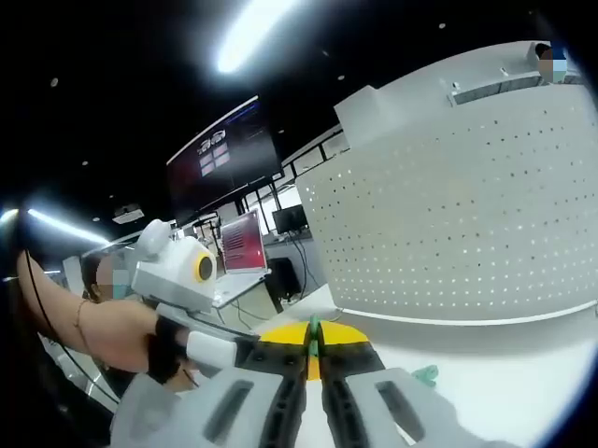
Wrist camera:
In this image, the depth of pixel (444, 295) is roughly 11.3 in.
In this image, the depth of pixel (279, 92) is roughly 88.4 in.
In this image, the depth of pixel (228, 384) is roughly 1.8 in.
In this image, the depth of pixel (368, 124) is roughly 98.4 in.
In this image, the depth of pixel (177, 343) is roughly 3.8 in.
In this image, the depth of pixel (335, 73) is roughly 79.3 in.
